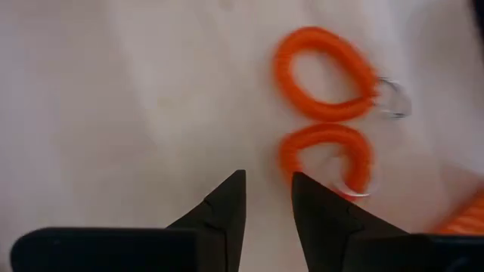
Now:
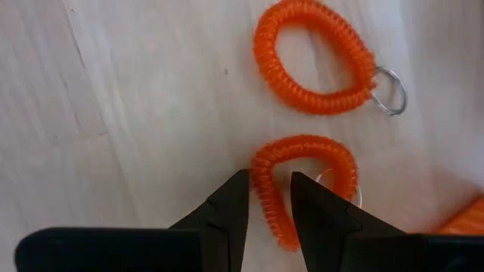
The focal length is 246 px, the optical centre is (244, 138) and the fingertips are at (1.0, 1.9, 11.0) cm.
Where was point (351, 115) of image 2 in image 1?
[359, 119]
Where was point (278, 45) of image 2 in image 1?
[293, 66]
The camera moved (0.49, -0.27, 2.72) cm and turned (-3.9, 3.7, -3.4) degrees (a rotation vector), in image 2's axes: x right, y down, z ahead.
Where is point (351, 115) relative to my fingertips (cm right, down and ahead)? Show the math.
In image 1: (359, 119)
Lens distortion: small
Corrected for the turn = (359, 119) rotated by (3.9, -3.7, 3.4) degrees = (342, 109)
Shift in x = 342 - 351 = -9 px, too small to triangulate
Estimated depth ≈ 10.9 cm
Right of the camera = (x - centre x) * depth / focal length = (351 - 244) * 10.9 / 246 = 4.7 cm
Down from the camera = (y - centre y) * depth / focal length = (115 - 138) * 10.9 / 246 = -1.0 cm
Offset = (right, down, depth) - fingertips = (4.7, -1.0, 10.9) - (1.0, 1.9, 11.0) = (3.7, -2.9, -0.1) cm
If I closed now, would that point be between the fingertips? no
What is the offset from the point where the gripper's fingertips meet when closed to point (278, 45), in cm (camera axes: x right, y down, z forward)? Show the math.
In image 1: (293, 66)
Lens distortion: small
Corrected for the turn = (293, 66) rotated by (3.9, -3.7, 3.4) degrees = (282, 51)
Shift in y = 51 - 45 = 6 px, too small to triangulate
Estimated depth ≈ 10.9 cm
Right of the camera = (x - centre x) * depth / focal length = (278 - 244) * 10.9 / 246 = 1.5 cm
Down from the camera = (y - centre y) * depth / focal length = (45 - 138) * 10.9 / 246 = -4.1 cm
Offset = (right, down, depth) - fingertips = (1.5, -4.1, 10.9) - (1.0, 1.9, 11.0) = (0.5, -6.0, -0.1) cm
If I closed now, would that point be between the fingertips? no
